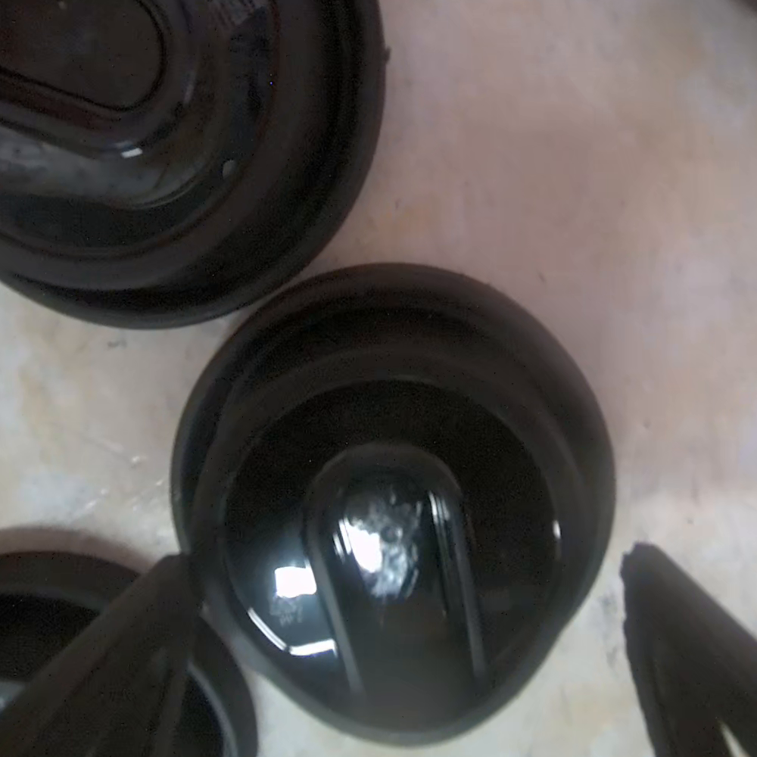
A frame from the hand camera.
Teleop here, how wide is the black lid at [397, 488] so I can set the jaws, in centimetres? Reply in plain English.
The width of the black lid at [397, 488] is 8.4 cm.
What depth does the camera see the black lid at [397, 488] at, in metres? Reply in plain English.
Seen from the camera, the black lid at [397, 488] lies at a depth of 0.093 m.
